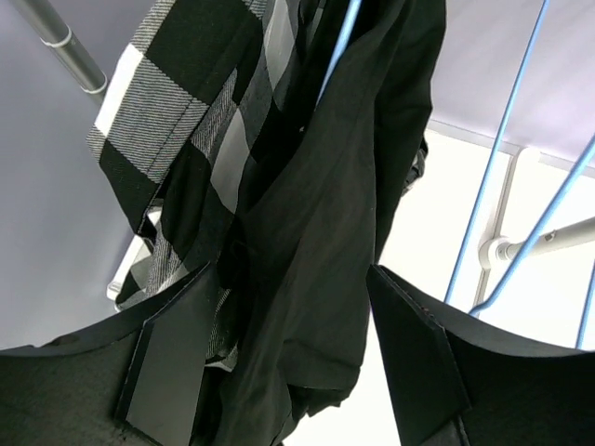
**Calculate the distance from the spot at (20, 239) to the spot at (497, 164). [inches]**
About 25.4 in apart.

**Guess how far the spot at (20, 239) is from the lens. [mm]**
I'd estimate 328 mm.

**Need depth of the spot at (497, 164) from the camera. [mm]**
589 mm, roughly.

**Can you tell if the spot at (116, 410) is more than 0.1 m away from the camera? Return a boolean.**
False

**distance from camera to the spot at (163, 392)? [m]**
Roughly 0.088 m from the viewpoint.

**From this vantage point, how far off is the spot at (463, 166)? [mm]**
About 587 mm.

